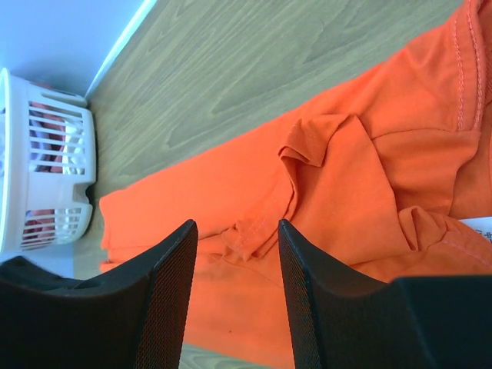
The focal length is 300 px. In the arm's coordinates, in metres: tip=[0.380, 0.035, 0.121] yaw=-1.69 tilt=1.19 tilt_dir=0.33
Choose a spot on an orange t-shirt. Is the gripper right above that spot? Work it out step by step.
Orange t-shirt: pixel (374, 167)
Where the gripper would land: (331, 223)
Error right in the image ≈ 0.032 m
Error up in the image ≈ 0.035 m
Image right, in the arm's axes = (cos(yaw), sin(yaw)) = (cos(-1.69), sin(-1.69)) = (-0.119, -0.993)
Image up, in the arm's axes = (-sin(yaw), cos(yaw)) = (0.993, -0.119)
Move = error right × image right + error up × image up = 0.032 × (-0.119, -0.993) + 0.035 × (0.993, -0.119) = (0.031, -0.036) m
New position = tip + move = (0.380, 0.035) + (0.031, -0.036) = (0.411, -0.001) m
Length of the move = √(0.031² + (-0.036)²) = 0.048 m
Lined up (within 0.02 m)? 0.048 ≥ 0.02, so no
